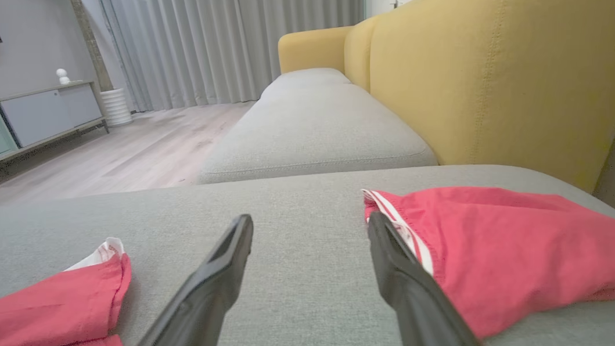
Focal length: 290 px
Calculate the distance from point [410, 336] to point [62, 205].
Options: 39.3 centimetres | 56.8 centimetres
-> 56.8 centimetres
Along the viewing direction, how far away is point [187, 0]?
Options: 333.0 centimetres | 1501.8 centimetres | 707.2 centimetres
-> 333.0 centimetres
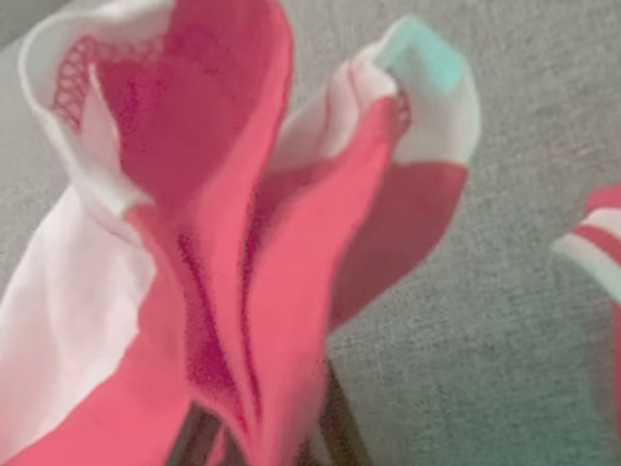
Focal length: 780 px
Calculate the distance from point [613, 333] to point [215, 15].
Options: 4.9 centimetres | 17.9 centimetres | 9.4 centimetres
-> 9.4 centimetres
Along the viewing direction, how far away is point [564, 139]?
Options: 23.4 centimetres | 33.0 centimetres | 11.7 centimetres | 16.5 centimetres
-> 16.5 centimetres
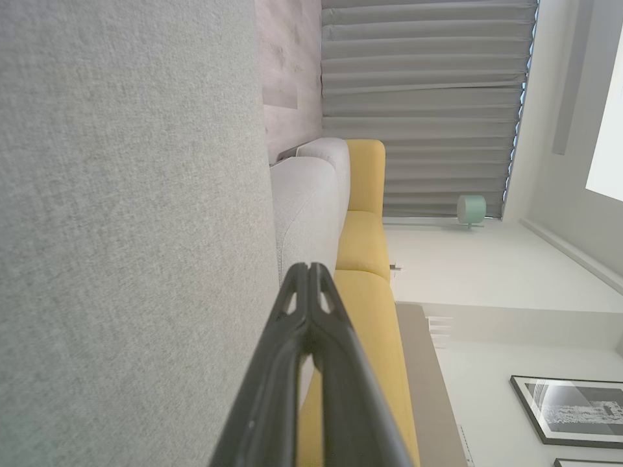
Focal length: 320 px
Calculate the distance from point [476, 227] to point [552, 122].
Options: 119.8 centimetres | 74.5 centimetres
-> 119.8 centimetres
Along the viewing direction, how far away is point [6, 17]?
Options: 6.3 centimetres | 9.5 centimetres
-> 9.5 centimetres
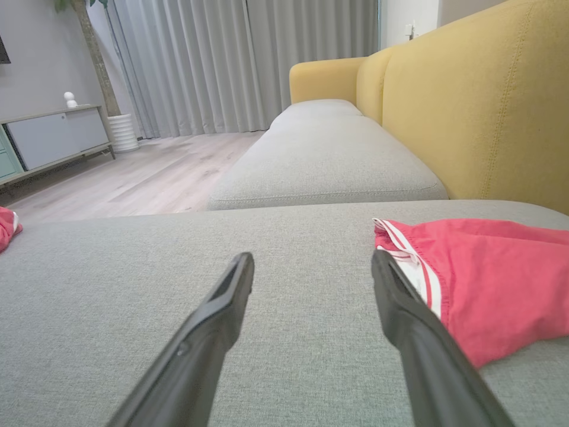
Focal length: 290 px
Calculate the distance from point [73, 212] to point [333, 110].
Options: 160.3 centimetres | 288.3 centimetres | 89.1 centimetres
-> 160.3 centimetres
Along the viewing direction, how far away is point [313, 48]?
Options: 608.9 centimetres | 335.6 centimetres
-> 335.6 centimetres
